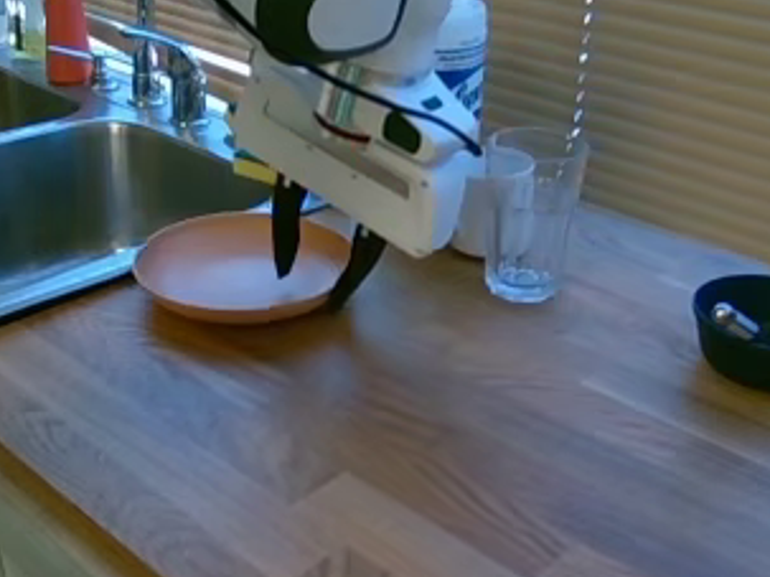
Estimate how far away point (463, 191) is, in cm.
73.3
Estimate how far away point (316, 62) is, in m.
0.62
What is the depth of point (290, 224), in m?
0.82
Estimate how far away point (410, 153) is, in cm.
69.3
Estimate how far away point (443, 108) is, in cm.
70.8
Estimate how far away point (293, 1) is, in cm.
58.3
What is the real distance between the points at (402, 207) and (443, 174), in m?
0.04
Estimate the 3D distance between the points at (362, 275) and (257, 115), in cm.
14.9
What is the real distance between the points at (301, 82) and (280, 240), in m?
0.14
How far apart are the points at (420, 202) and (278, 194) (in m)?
0.15
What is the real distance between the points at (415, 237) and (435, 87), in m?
0.11
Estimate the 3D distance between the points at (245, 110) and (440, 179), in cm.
18.3
